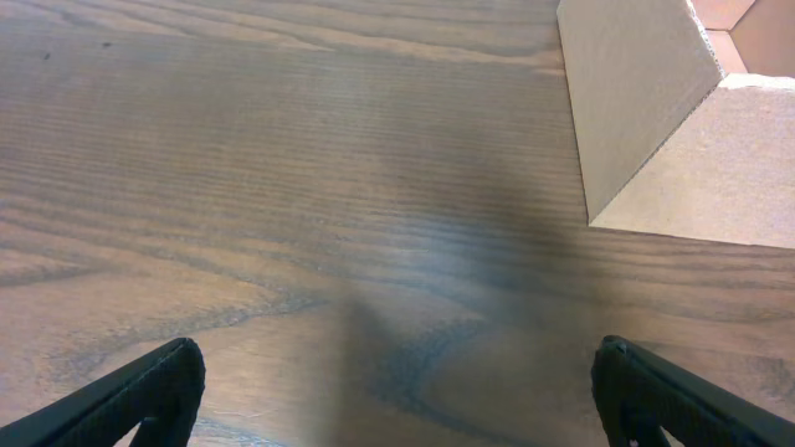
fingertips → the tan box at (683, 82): 0.149 m.
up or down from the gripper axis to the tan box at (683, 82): Up.
